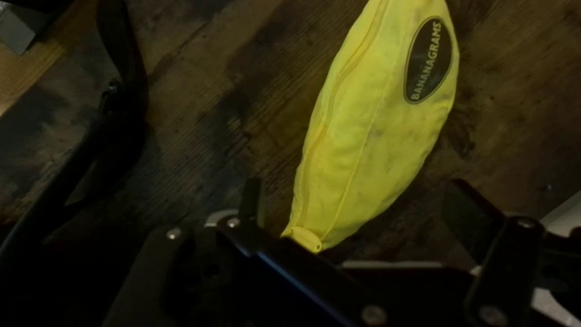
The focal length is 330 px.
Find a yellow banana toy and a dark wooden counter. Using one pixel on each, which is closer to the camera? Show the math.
Yellow banana toy: pixel (376, 136), depth ≈ 21.0 cm
Dark wooden counter: pixel (204, 104), depth ≈ 25.2 cm
Compare the depths: 21.0 < 25.2
Closer to the camera: yellow banana toy
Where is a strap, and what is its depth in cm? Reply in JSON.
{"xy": [119, 49], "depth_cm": 23.3}
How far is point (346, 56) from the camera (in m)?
0.22
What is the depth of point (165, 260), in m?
0.09
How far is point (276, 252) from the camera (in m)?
0.09
